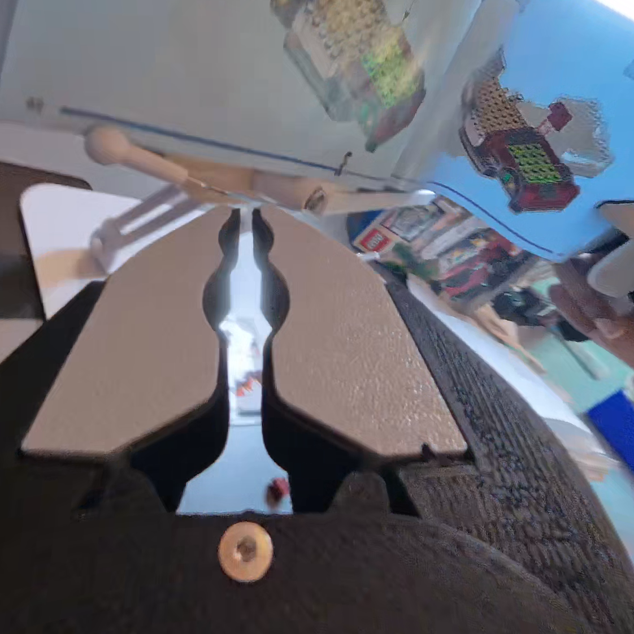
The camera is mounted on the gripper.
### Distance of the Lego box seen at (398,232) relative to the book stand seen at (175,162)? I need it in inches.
Approximately 20 in

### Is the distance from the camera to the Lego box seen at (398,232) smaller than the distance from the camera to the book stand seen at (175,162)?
Nope

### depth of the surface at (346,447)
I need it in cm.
Approximately 7 cm

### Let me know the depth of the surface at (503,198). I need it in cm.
Approximately 29 cm

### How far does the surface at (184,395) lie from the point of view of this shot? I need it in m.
Approximately 0.07 m

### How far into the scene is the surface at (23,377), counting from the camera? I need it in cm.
Approximately 7 cm

